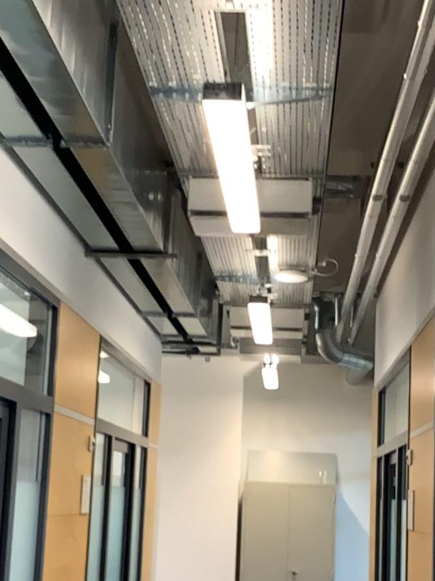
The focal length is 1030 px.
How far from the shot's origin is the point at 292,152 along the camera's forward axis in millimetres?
4480

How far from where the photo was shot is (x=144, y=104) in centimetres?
428

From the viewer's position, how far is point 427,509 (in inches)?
175

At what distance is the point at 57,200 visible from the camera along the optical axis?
4652 millimetres

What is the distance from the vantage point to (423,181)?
16.1ft

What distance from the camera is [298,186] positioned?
4817 millimetres
